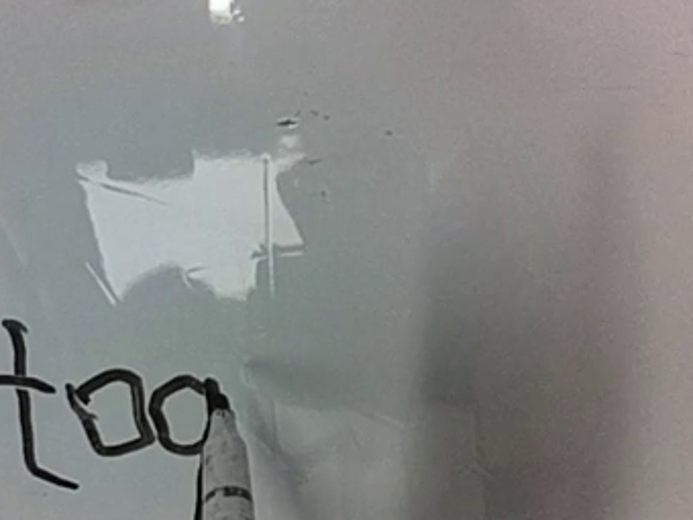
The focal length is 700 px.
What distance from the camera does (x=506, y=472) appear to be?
0.158m

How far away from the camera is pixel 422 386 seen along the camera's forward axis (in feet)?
0.509

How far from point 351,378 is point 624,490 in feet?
0.244

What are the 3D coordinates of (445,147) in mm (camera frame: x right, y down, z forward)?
(21, -23, 144)

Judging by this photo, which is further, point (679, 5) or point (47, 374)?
point (47, 374)

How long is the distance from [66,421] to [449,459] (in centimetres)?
9.3

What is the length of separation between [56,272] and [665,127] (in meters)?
0.140

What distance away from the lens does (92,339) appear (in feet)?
0.508

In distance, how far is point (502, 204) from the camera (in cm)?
14.7

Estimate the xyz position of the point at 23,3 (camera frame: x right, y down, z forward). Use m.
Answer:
(-0.069, -0.058, 0.136)

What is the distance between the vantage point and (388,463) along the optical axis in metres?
0.159

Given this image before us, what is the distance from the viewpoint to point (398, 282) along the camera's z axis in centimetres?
15.1

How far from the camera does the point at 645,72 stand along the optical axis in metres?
0.140

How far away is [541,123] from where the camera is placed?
0.143 meters

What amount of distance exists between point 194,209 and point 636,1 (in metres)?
0.106

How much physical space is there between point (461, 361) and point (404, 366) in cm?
1.3

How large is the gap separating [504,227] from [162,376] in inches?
3.30

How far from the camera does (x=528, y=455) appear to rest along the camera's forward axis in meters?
0.157

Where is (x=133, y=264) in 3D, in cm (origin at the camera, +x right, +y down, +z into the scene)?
(-4.7, 0.1, 15.1)

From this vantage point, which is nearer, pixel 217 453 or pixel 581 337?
pixel 217 453

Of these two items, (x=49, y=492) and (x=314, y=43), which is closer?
(x=314, y=43)
